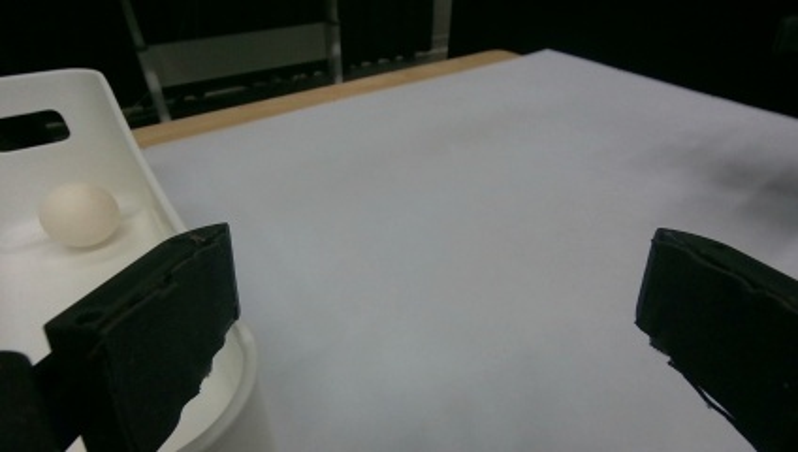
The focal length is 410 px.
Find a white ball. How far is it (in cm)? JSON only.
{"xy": [78, 209], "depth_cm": 25.2}
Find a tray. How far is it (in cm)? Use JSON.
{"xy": [51, 274], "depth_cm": 23.8}
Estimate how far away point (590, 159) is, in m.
0.378
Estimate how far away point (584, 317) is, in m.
0.229
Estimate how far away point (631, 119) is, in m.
0.455
